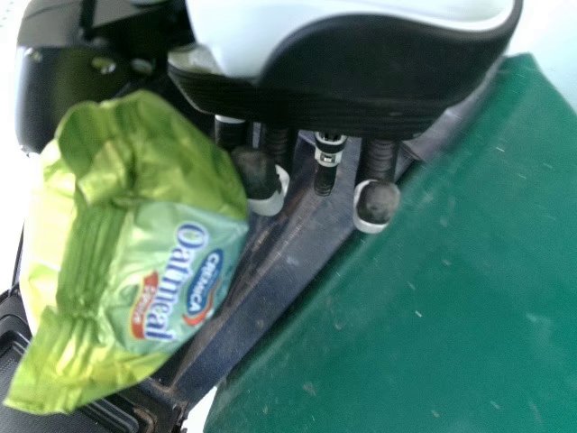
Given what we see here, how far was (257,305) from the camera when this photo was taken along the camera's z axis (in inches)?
9.02

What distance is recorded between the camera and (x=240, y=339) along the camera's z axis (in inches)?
9.32

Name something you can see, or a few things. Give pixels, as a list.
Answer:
- coloured brand label (180, 280)

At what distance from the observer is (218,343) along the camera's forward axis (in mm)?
237

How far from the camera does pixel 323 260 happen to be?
0.720 ft

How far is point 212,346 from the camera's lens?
9.39 inches

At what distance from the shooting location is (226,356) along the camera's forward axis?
241mm
